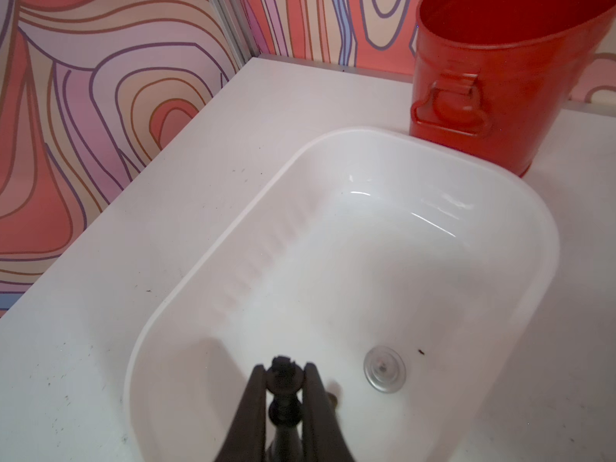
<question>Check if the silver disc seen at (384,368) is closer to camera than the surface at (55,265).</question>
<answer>Yes.</answer>
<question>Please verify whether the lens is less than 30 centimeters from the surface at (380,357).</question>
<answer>Yes.</answer>
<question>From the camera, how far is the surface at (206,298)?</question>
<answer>The camera is 21.6 centimeters from the surface at (206,298).</answer>
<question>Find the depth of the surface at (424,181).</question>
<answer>20.1 centimeters.</answer>
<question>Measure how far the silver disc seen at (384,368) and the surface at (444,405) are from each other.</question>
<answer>Around 3.7 centimeters.</answer>
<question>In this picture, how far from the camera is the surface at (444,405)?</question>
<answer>About 16.6 centimeters.</answer>
